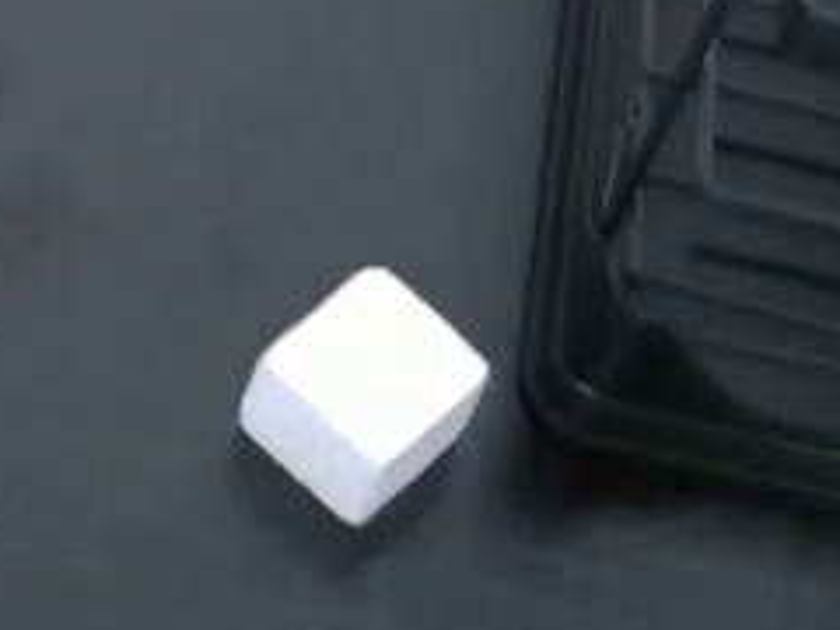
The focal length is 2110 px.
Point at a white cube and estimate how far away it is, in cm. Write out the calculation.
Location: (362, 390)
Opposite edges: (287, 468), (438, 317)
Size in the image = √((438 − 287)² + (468 − 317)²) = 214 px
True size ≈ 4.3 cm
Distance = focal length × true size ÷ size in the image = 2110 × 4.3 ÷ 214 = 42.4 cm
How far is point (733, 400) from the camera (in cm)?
45.8
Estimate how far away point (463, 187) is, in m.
0.48
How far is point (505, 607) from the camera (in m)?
0.44
